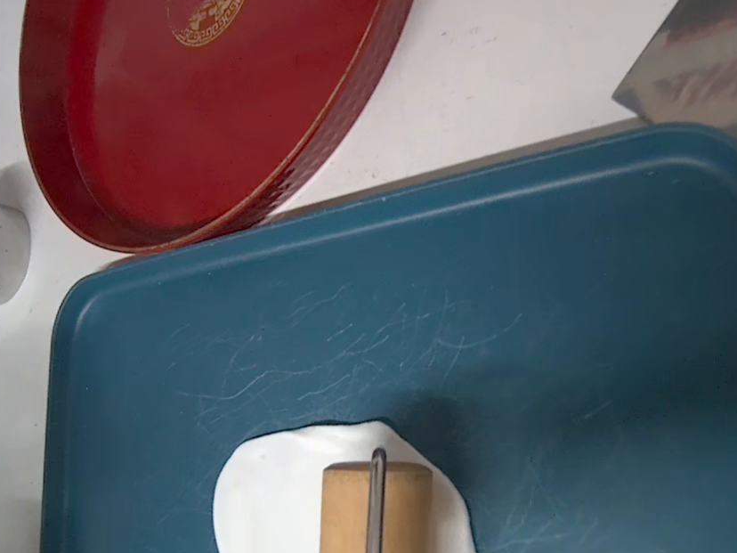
(1) Looking at this photo, what's the depth of the blue tray near (x=621, y=371), in mm? Tell me briefly.
Solution: 196 mm or so.
(2) I'd like the distance from the camera to the surface at (x=167, y=253). Use mm. Tell me briefly.
Solution: Roughly 328 mm from the viewpoint.
(3) Could you estimate how far the wooden roller is from the camera, in mm? Answer in a sentence.
Solution: It's about 182 mm away.
(4) what is distance of the surface at (x=136, y=16) to the camera
Use mm. Tell me briefly.
Solution: About 405 mm.
(5) Point to the dough, then give the depth in mm.
Solution: (x=267, y=536), 265 mm
